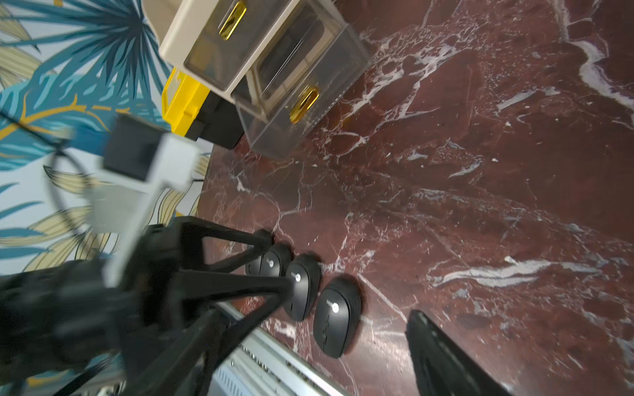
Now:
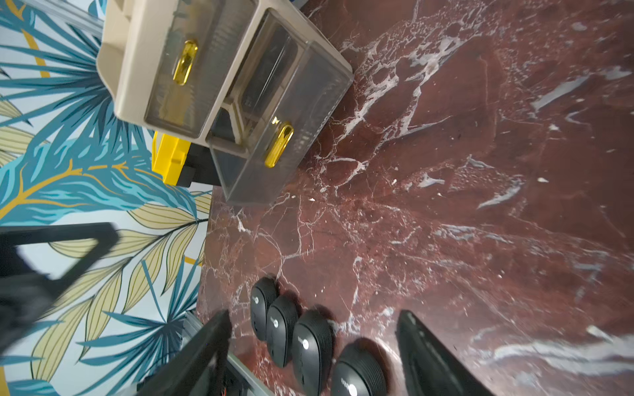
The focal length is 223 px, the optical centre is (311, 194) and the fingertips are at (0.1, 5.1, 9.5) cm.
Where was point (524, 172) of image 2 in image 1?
[484, 153]
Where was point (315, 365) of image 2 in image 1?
[304, 295]
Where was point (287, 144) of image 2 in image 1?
[311, 106]
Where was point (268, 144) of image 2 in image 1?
[295, 103]
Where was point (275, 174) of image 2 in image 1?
[293, 132]
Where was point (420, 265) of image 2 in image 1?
[400, 218]
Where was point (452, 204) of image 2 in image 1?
[430, 174]
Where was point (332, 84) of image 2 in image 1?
[350, 66]
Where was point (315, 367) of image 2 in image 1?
[303, 297]
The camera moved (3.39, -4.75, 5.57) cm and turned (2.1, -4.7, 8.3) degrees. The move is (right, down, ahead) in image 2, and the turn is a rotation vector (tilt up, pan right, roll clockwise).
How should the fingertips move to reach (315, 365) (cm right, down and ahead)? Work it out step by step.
In image 1: (304, 295)
Lens distortion: small
Without the rotation = (304, 295) rotated by (-2.1, 4.7, -8.3) degrees = (338, 304)
Disparity in y = 304 - 365 = -61 px
Pixels from centre = 304 - 194 = 110 px
Depth = (focal length × move down - pixels from centre × move ahead) / disparity = (223 × (-4.75) - 110 × 5.57) / (-61) = (-1059.25 - 612.7) / (-61) = -1671.95 / (-61) = 27.4 cm
Right of the camera ≈ 0.5 cm
Down from the camera ≈ 19.6 cm
From the fingertips = (right, down, depth) - fingertips = (0.5, 19.6, 27.4) - (0.1, 5.1, 9.5) = (0.4, 14.5, 17.9) cm
Between the fingers? no
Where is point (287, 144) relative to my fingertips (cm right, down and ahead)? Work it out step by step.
In image 1: (311, 106)
Lens distortion: small, but non-square pixels can throw off triangulation
Depth by eye ≈ 24.6 cm
Right of the camera ≈ -2.6 cm
Down from the camera ≈ -5.1 cm
From the fingertips = (right, down, depth) - fingertips = (-2.6, -5.1, 24.6) - (0.1, 5.1, 9.5) = (-2.7, -10.2, 15.1) cm
Between the fingers? no
